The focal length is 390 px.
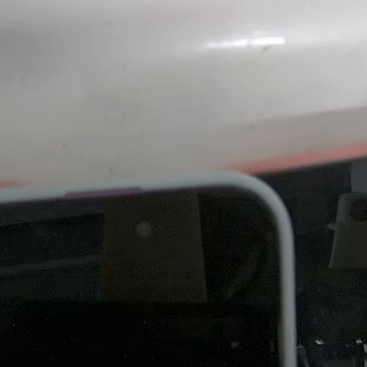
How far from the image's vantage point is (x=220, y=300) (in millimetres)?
78

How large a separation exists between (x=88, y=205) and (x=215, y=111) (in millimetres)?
43

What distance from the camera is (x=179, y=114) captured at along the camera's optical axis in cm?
10.0

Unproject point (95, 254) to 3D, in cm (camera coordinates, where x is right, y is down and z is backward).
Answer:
(-1.8, 1.3, -7.4)

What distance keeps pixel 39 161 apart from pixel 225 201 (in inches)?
1.94

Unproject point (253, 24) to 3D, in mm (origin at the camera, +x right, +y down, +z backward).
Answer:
(16, -36, -101)

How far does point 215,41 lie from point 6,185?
2.46 inches

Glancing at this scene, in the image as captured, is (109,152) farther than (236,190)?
Yes

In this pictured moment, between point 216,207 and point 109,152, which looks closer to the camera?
point 216,207

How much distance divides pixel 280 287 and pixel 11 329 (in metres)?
0.056

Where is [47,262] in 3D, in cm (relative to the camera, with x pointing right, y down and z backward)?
(-2.7, 1.5, -7.3)

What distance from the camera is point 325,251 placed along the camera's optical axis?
0.300ft

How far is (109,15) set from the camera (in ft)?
0.315

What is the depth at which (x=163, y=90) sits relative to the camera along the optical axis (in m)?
0.099

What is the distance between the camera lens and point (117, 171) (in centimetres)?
9.8

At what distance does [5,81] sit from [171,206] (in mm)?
53

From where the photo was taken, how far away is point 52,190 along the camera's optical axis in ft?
0.241

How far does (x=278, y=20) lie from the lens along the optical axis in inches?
4.00

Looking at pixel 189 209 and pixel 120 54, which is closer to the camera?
pixel 189 209

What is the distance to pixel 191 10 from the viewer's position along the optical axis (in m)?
0.099

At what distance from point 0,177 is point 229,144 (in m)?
0.059
